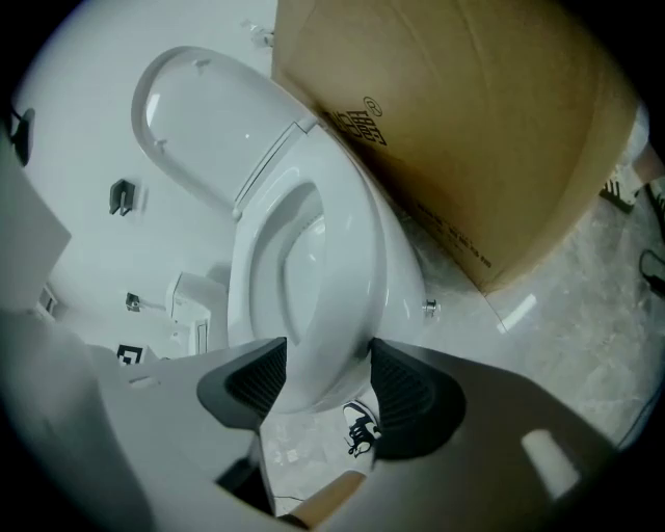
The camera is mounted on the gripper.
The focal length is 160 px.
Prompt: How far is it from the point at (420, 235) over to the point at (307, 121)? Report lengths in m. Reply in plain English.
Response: The point at (420, 235) and the point at (307, 121) are 0.468 m apart.

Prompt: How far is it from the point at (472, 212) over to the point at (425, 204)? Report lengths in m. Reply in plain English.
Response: The point at (472, 212) and the point at (425, 204) are 0.153 m apart.

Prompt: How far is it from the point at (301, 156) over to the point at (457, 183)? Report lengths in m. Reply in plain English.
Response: The point at (301, 156) and the point at (457, 183) are 0.286 m apart.

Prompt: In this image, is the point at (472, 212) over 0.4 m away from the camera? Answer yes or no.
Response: no

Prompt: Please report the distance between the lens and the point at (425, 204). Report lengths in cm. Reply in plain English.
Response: Relative to the camera, the point at (425, 204) sits at a depth of 30.8 cm.

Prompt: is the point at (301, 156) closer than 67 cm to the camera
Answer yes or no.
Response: yes

